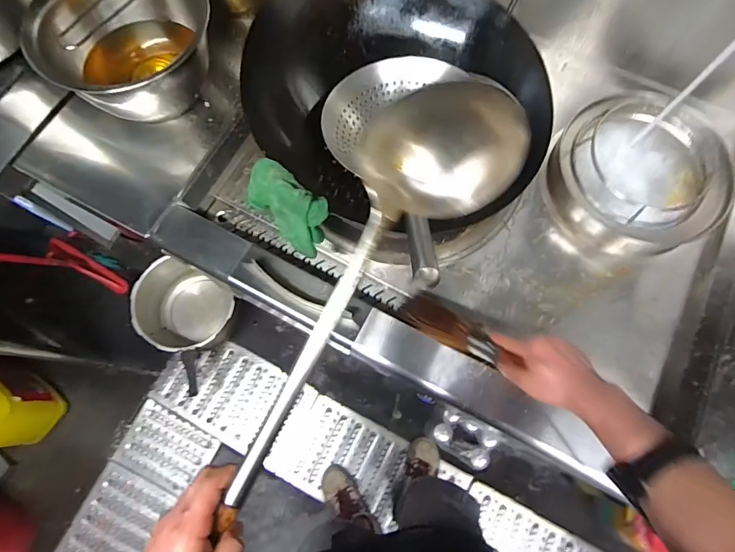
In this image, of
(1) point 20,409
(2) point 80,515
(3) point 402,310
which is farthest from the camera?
(2) point 80,515

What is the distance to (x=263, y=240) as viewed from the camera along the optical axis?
0.784 m

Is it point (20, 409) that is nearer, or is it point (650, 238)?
point (650, 238)

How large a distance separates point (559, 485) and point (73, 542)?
1578 mm

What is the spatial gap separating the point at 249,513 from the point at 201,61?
1295 millimetres

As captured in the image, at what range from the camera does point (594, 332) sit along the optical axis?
2.465ft

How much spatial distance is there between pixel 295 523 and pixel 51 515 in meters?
0.818

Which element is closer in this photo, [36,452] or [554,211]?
[554,211]

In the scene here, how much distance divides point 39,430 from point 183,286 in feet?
2.015

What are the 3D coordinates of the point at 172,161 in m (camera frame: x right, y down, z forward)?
(-0.385, -0.225, 0.812)

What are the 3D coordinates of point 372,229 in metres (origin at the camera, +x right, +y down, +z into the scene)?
(0.004, -0.042, 0.374)

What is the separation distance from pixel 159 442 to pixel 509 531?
121.7 cm

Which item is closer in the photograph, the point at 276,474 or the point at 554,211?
the point at 554,211

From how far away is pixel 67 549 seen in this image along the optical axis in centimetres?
127.5

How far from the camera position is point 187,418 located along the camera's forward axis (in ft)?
4.662

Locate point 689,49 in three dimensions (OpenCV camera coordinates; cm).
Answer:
(64.1, -45.1, 83.5)

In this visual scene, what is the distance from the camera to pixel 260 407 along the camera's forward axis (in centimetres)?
145.7

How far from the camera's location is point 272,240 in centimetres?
79.2

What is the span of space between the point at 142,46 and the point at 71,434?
128.4 centimetres

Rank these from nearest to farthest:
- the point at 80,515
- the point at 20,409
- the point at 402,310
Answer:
1. the point at 402,310
2. the point at 20,409
3. the point at 80,515

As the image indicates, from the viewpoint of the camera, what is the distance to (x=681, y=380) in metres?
0.704

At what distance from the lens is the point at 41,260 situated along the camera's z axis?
1361mm

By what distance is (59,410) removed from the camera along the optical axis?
133.6cm
